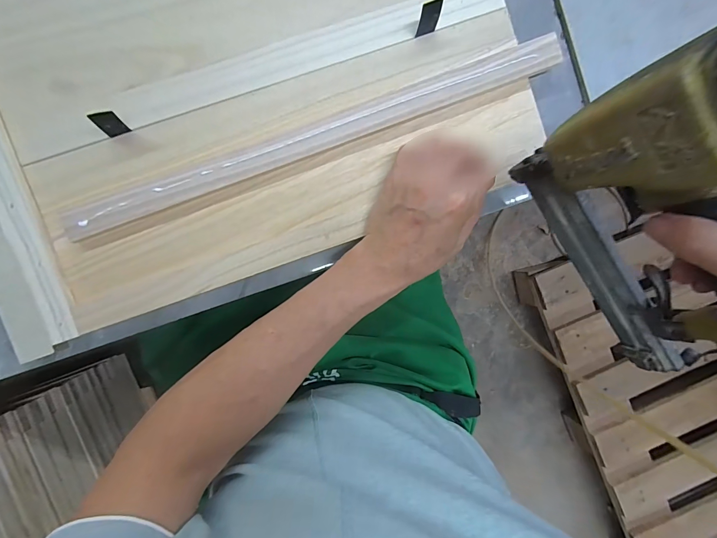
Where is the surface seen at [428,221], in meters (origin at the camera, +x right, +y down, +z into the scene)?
(0.051, -0.035, 0.245)

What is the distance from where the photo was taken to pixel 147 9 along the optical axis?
286 millimetres

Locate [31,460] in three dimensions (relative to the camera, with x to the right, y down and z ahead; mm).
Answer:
(-348, 203, 354)

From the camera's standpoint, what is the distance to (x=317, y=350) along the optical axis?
0.26 meters

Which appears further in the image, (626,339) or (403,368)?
(403,368)

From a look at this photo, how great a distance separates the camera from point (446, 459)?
0.25 m

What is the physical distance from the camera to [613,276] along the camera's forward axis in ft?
0.86

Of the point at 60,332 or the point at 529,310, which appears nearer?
the point at 60,332

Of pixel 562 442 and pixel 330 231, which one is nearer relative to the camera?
pixel 330 231

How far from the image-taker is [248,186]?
28.8 cm

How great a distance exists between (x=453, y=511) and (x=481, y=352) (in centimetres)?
85.8

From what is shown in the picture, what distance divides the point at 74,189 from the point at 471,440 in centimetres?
43.3

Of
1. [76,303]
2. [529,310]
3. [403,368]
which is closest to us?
[76,303]

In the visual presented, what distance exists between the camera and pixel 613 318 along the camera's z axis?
0.931 feet

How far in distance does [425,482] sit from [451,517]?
26 millimetres

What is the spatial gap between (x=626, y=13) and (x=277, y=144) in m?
0.34

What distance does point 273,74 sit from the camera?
0.29 m

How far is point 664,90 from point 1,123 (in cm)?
45.1

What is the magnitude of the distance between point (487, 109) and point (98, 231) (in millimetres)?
358

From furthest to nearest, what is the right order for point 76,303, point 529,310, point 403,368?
point 529,310, point 403,368, point 76,303

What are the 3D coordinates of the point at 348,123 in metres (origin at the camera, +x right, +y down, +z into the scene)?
(-0.009, -0.127, 0.290)

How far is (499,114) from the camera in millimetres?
306

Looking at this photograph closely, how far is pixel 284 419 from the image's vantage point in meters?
0.30
